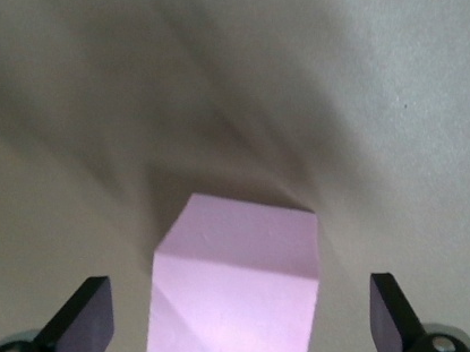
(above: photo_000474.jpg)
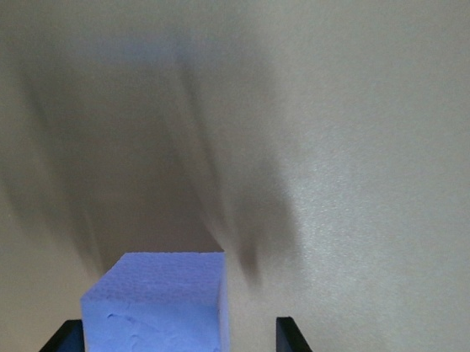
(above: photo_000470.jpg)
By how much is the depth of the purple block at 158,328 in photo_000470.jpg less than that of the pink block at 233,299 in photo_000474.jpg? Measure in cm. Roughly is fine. 3 centimeters.
